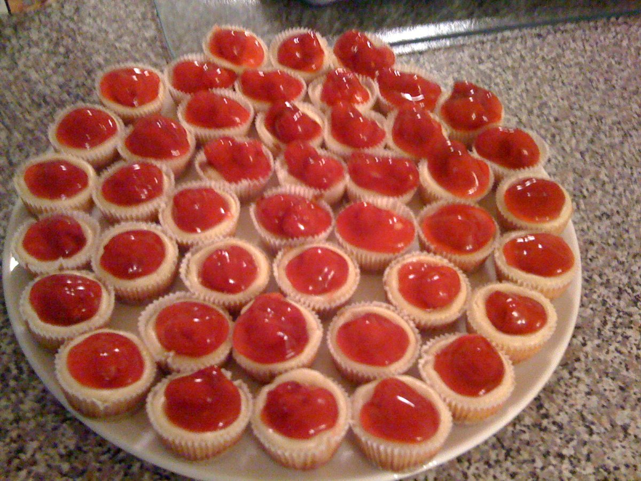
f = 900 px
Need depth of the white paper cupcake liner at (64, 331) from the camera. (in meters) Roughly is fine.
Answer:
0.45 m.
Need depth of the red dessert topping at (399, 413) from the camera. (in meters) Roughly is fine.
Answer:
0.43 m.
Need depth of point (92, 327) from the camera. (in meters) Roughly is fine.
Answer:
0.46 m.
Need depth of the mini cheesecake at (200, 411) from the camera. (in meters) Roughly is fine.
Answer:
0.42 m.
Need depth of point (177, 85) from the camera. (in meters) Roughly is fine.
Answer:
0.59 m.
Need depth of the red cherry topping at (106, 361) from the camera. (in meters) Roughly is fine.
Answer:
0.44 m.
